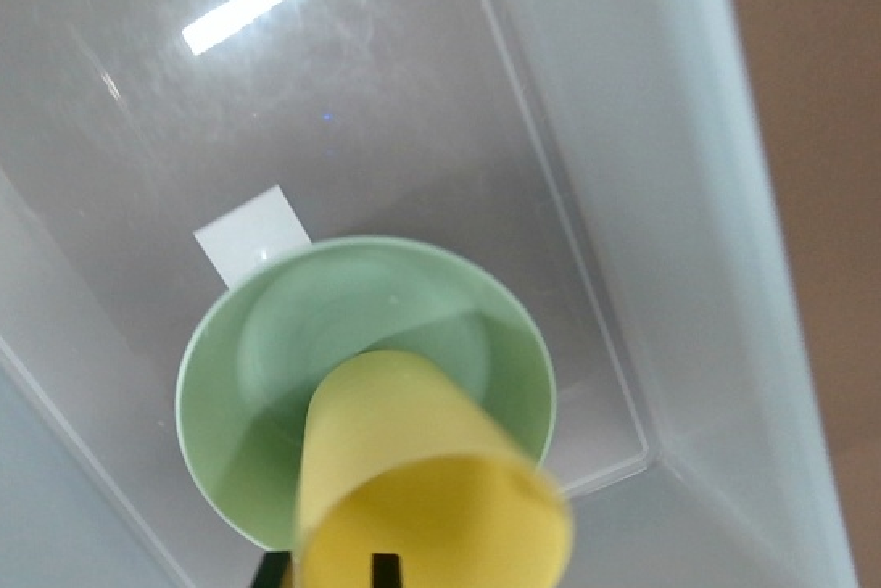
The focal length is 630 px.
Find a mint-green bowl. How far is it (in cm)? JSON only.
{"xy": [339, 298], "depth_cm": 22.8}
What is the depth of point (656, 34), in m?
0.140
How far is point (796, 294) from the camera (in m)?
0.237
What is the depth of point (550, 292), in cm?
23.0
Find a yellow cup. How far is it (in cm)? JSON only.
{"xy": [414, 476], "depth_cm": 21.9}
